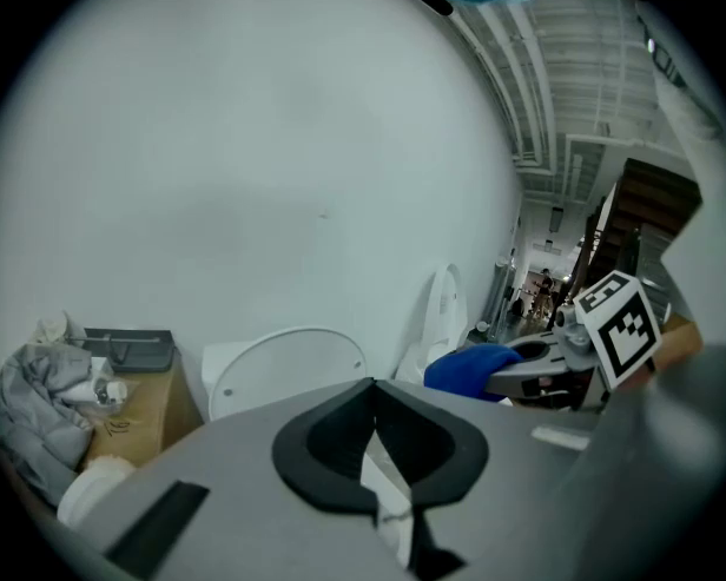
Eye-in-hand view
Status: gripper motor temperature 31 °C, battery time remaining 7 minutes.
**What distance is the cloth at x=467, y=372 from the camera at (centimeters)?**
From the lens, the cloth at x=467, y=372 is about 16.9 cm away.

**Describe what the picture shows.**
A wide-angle view past a gripper's black fingers shows a toilet against a white wall, a cardboard box with items on it to the left, and a second gripper with black-and-white markers holding something blue to the right.

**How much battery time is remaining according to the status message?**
7 minutes

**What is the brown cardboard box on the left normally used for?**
Storing or shipping things

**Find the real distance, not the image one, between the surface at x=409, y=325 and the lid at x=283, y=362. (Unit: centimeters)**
The segment joining the surface at x=409, y=325 and the lid at x=283, y=362 has a length of 78.5 cm.

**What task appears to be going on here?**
Grippers seem to be handling a blue cloth near a toilet, perhaps to clean it.

